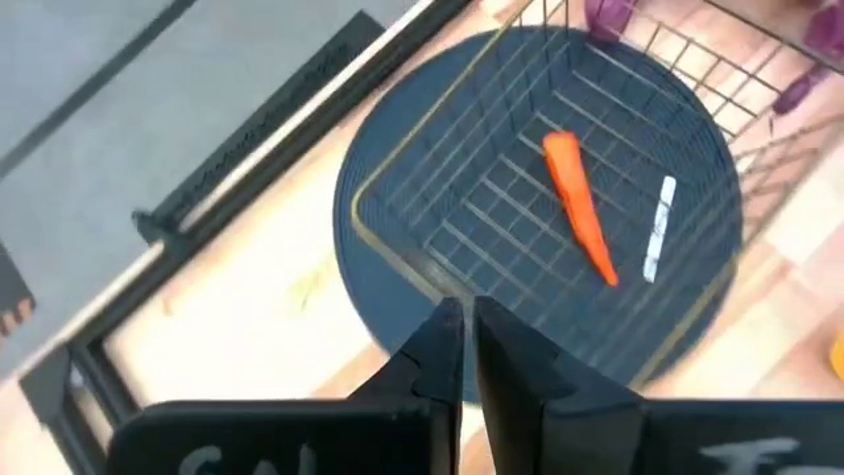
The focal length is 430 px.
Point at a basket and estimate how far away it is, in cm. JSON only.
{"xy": [695, 164], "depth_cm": 39.2}
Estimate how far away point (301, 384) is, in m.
0.417
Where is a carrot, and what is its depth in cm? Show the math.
Pixel: (561, 145)
Endpoints: (556, 132), (594, 264)
Size in the image = sqrt((594 - 556)**2 + (264 - 132)**2) = 137 px
Real size ~ 12.3 cm
Depth = focal length * real size / size in the image = 430 * 12.3 / 137 = 38.6 cm
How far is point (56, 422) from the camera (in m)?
0.436
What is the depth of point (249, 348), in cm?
43.2
